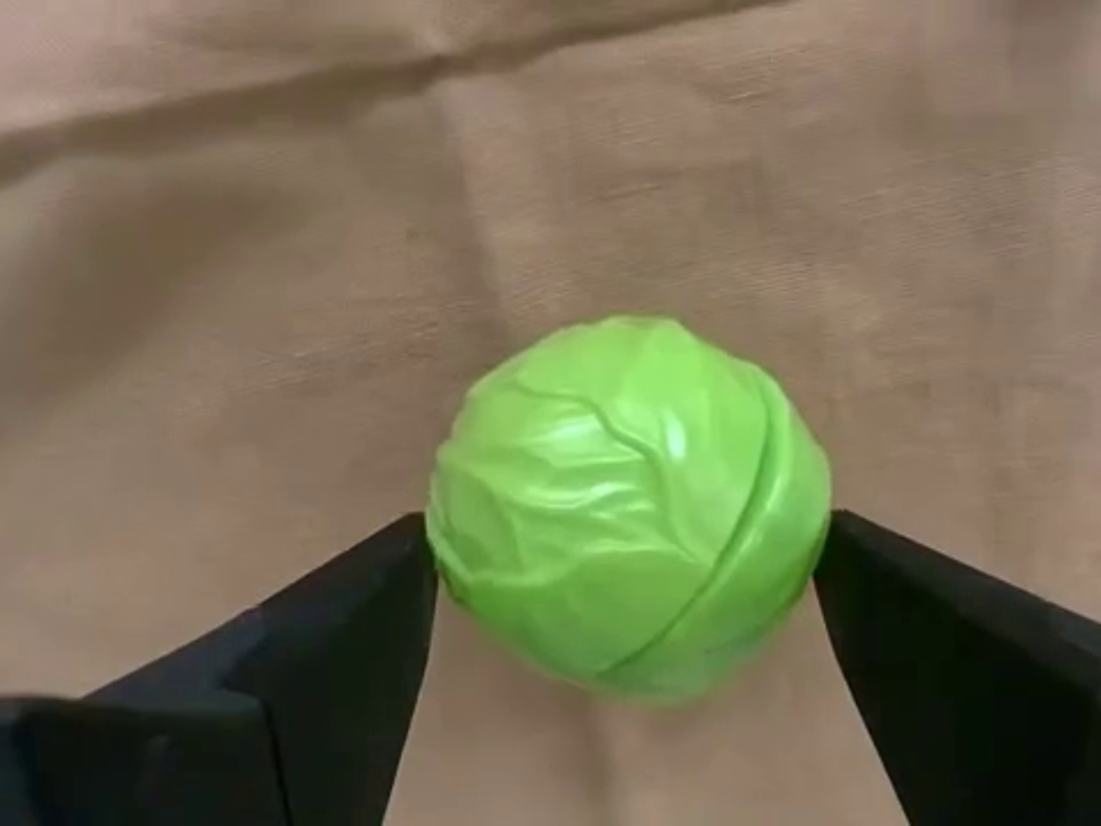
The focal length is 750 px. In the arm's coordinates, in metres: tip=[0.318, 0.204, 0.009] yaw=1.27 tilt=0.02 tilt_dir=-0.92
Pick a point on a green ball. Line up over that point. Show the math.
Green ball: pixel (629, 496)
Going straight down, the gripper lands at: (637, 541)
Error right in the picture ≈ -0.003 m
Error up in the picture ≈ 0.018 m
Picture right, in the arm's axes = (cos(yaw), sin(yaw)) = (cos(1.27), sin(1.27)) = (0.296, 0.955)
Picture up, in the arm's axes = (-sin(yaw), cos(yaw)) = (-0.955, 0.296)
Move = error right * picture right + error up * picture up = -0.003 * (0.296, 0.955) + 0.018 * (-0.955, 0.296) = (-0.018, 0.002) m
Goal = tip + move = (0.318, 0.204) + (-0.018, 0.002) = (0.300, 0.206) m
Distance to move = sqrt((-0.018)^2 + 0.002^2) = 0.018 m
Lined up to begin with (within 0.02 m)? 0.018 < 0.02, so yes
